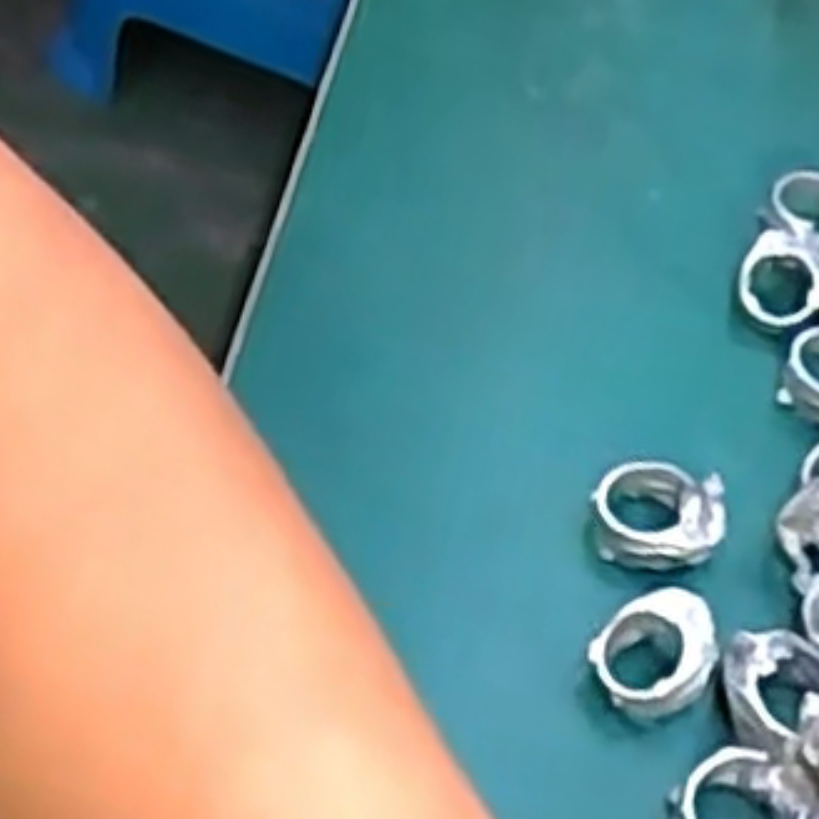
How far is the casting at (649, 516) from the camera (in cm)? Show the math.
Opposite edges: (590, 514), (727, 514)
Physical size ≈ 3.2 cm
Size in pixels = 727 − 590 = 137 px
Focal length ≈ 1610 px
Distance = focal length × physical size ÷ size in pixels = 1610 × 3.2 ÷ 137 = 37.6 cm
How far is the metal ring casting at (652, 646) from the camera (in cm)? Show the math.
Opposite edges: (655, 589), (655, 721)
Physical size ≈ 2.9 cm
Size in pixels = 721 − 589 = 132 px
Distance = focal length × physical size ÷ size in pixels = 1610 × 2.9 ÷ 132 = 35.4 cm
